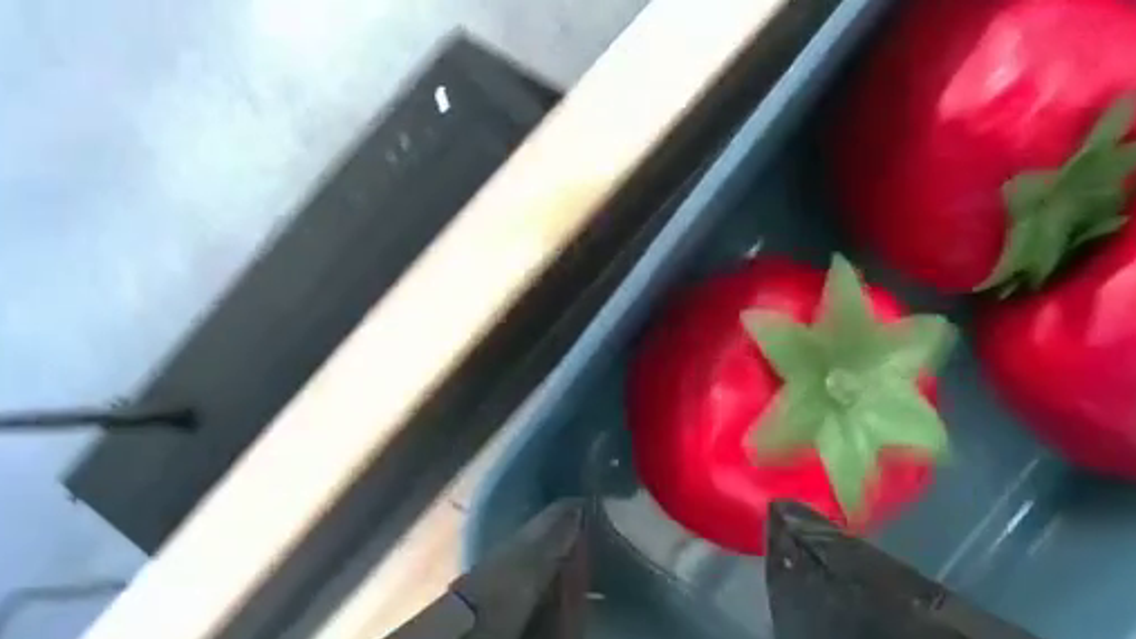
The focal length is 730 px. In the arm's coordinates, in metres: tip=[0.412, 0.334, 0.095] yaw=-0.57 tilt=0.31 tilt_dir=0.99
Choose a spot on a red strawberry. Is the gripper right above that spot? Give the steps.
Red strawberry: at (794, 427)
Where the gripper would land: (667, 493)
Error right in the image ≈ 0.024 m
Error up in the image ≈ 0.015 m
Image right, in the arm's axes = (cos(yaw), sin(yaw)) = (cos(-0.57), sin(-0.57)) = (0.842, -0.540)
Image up, in the arm's axes = (-sin(yaw), cos(yaw)) = (0.540, 0.842)
Move = error right * image right + error up * image up = 0.024 * (0.842, -0.540) + 0.015 * (0.540, 0.842) = (0.028, 0.000) m
Target = tip + move = (0.412, 0.334) + (0.028, 0.000) = (0.440, 0.334) m
Distance to move = sqrt(0.028^2 + 0.000^2) = 0.028 m
Lined up (within 0.02 m)? 0.028 >= 0.02, so no
